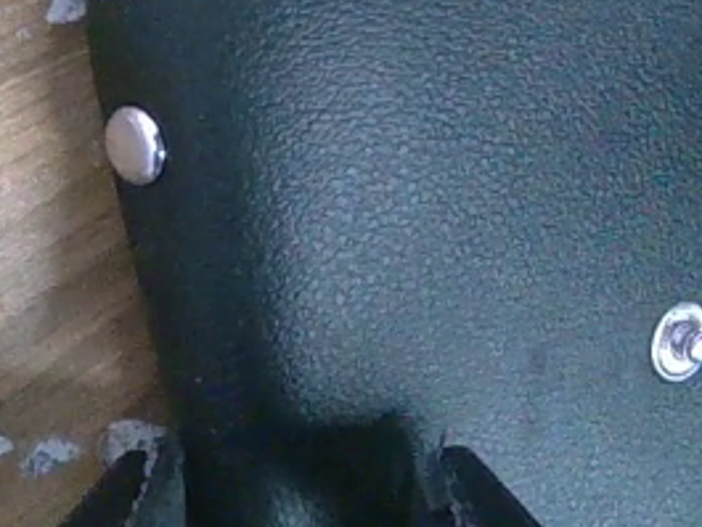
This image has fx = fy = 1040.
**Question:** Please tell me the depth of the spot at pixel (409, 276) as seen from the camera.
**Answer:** 9.1 centimetres

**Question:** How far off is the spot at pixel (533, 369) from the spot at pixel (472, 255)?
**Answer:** 1.4 centimetres

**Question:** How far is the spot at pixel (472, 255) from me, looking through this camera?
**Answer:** 9.4 centimetres

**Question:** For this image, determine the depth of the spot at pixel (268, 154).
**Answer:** 8.1 centimetres

